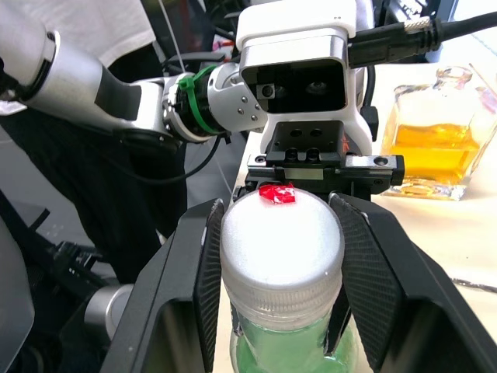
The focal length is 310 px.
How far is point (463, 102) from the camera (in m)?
0.285
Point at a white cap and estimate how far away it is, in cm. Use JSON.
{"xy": [282, 250], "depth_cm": 8.3}
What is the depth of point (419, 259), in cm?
6.3
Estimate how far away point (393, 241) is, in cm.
6.9
